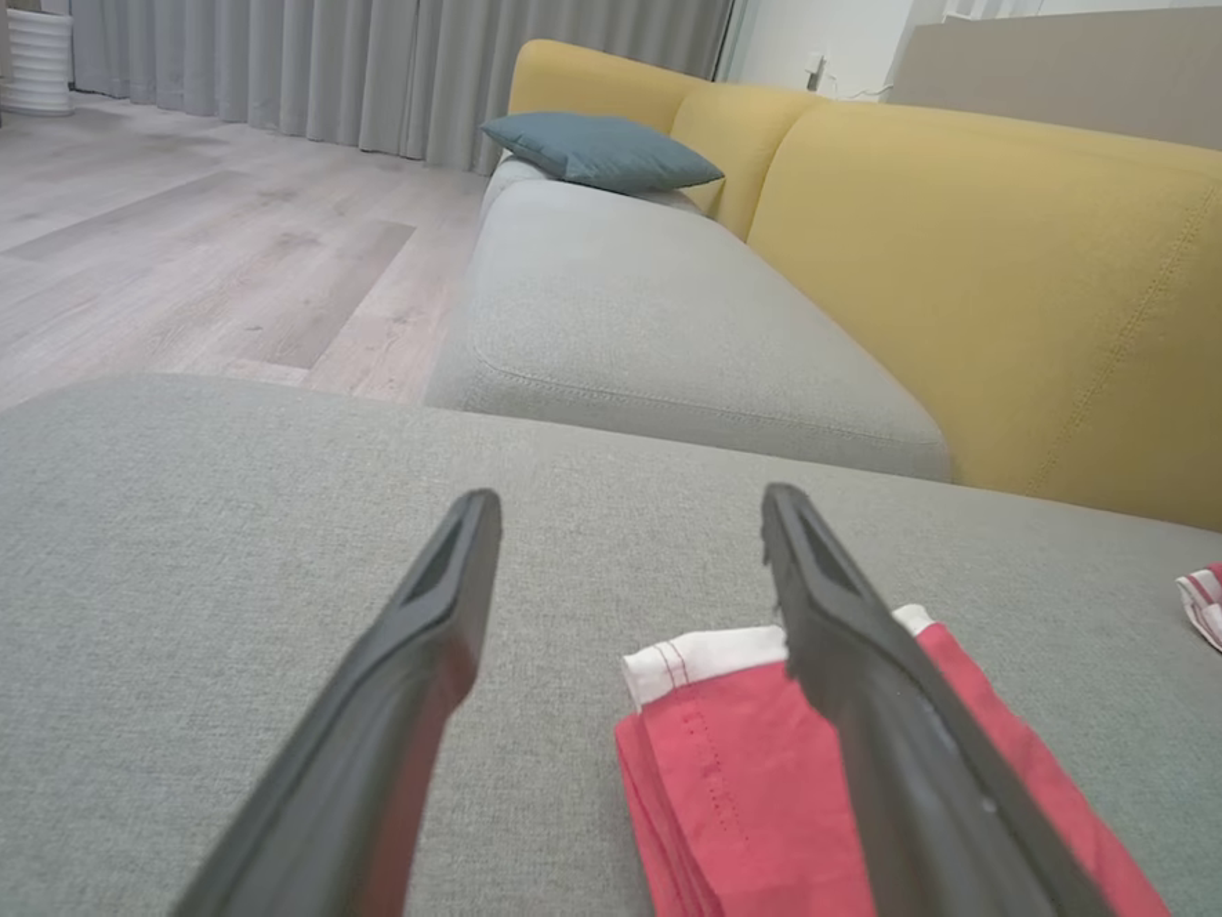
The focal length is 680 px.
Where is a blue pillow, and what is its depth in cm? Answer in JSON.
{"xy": [599, 152], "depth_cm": 161.1}
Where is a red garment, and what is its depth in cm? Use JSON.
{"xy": [740, 811], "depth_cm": 18.9}
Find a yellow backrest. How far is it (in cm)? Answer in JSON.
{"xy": [1102, 286], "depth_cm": 63.6}
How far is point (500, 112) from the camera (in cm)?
338.6
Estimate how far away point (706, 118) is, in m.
2.166
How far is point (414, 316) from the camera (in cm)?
156.4
